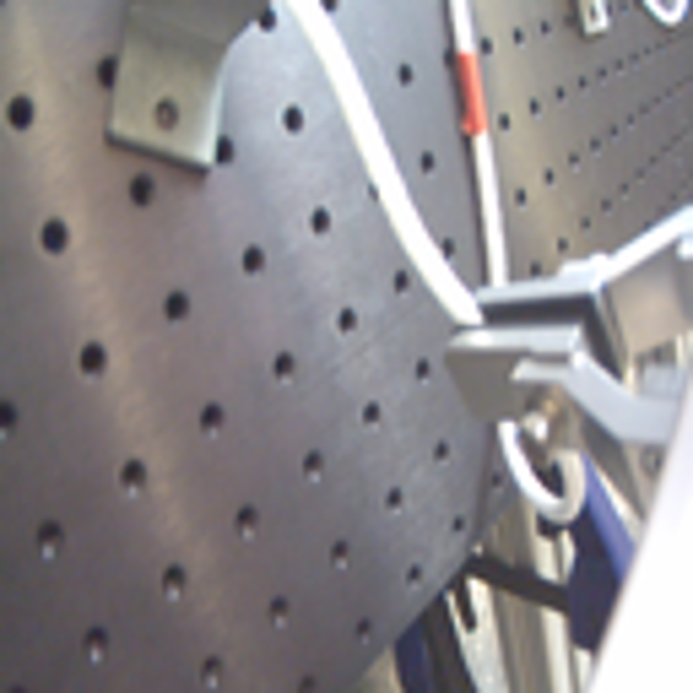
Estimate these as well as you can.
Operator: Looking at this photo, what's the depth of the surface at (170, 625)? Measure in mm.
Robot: 144 mm.
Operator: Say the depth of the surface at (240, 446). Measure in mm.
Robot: 157 mm.
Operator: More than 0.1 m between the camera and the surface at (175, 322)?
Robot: Yep.
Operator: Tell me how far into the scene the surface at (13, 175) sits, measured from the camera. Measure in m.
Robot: 0.118 m.
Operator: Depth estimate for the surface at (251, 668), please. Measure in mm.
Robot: 159 mm.
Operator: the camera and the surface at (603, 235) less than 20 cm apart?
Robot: Nope.
